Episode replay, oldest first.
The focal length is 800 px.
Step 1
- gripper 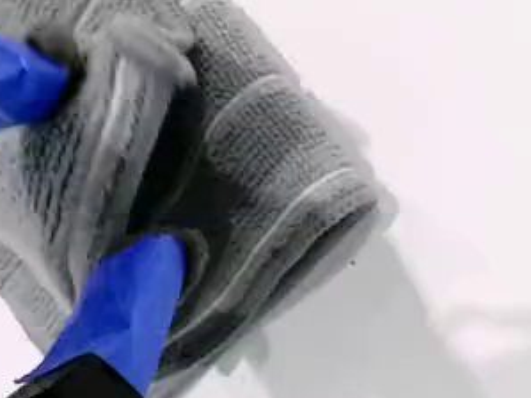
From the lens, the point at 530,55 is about 15.8 centimeters away.
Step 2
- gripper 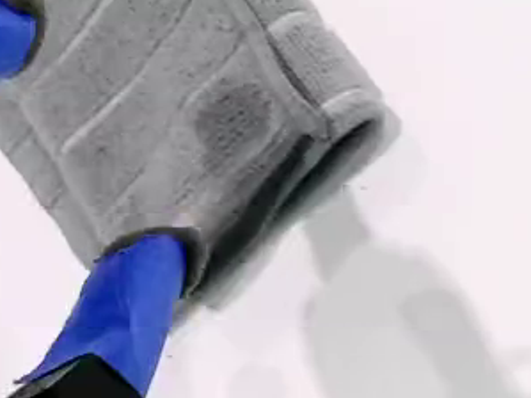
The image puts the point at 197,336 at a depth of 24.0 centimeters.
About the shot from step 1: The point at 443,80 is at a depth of 16.7 centimeters.
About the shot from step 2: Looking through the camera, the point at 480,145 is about 19.3 centimeters away.
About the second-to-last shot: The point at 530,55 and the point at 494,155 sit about 2.1 centimeters from each other.
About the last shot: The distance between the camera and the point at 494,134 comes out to 19.1 centimeters.
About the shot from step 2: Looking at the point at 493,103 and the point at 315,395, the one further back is the point at 315,395.
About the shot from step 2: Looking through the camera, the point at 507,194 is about 19.2 centimeters away.
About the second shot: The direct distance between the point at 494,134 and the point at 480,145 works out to 0.4 centimeters.
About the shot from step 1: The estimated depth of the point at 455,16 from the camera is 16.3 centimeters.
